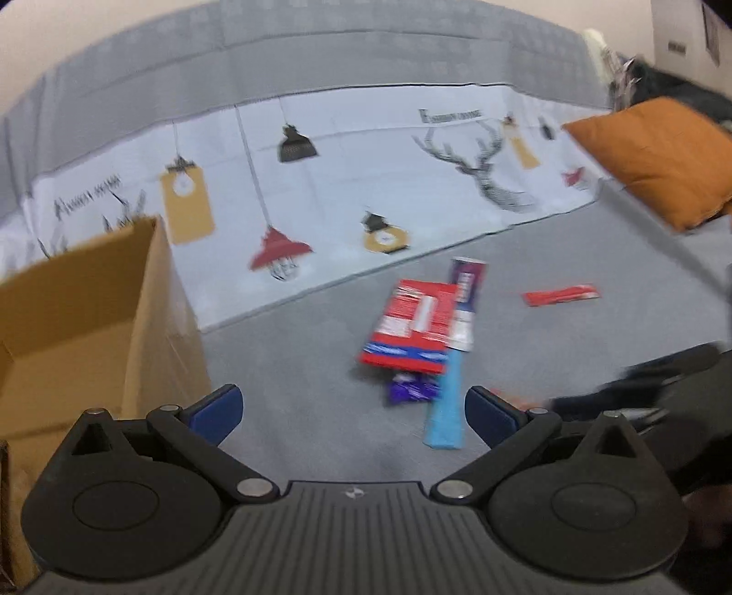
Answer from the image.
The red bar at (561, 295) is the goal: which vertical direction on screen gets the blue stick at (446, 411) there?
up
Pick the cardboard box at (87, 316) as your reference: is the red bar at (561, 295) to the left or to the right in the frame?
right
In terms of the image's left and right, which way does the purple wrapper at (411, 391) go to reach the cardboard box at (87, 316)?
left
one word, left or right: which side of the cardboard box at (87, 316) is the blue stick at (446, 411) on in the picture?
right
